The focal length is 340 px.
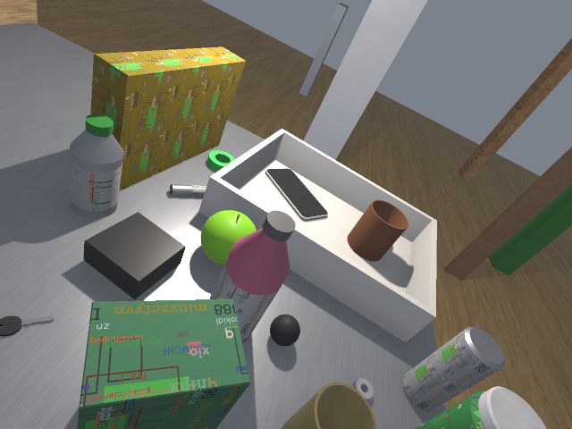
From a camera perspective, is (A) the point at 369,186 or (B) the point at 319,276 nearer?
(B) the point at 319,276

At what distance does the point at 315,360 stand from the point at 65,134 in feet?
1.81

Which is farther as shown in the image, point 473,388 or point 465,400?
point 473,388

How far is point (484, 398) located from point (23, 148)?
0.69 m

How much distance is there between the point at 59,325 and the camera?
1.176 feet

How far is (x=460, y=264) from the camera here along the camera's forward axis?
184.4cm

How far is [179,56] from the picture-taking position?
524mm

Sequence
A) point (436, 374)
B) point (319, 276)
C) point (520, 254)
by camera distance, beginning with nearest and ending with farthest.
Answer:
1. point (436, 374)
2. point (319, 276)
3. point (520, 254)

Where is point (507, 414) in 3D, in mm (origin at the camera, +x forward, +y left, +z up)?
(309, -203, -183)

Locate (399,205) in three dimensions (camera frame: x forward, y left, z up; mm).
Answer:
(739, -250, 21)

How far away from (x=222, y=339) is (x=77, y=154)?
31.9cm

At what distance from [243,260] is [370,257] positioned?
0.37 meters

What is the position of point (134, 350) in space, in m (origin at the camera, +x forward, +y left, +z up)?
(0.212, 0.095, -0.086)

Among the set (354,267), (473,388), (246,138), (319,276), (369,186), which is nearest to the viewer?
(354,267)

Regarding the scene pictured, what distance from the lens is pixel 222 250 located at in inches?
18.18

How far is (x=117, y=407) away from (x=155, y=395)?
20mm

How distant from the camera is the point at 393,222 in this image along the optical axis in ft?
2.19

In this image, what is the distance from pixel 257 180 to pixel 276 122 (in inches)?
74.55

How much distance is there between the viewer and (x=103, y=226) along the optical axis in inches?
18.63

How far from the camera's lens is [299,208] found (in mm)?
677

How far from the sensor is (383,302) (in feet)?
1.69

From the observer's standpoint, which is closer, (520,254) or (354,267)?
(354,267)

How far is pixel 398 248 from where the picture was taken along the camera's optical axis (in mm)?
729
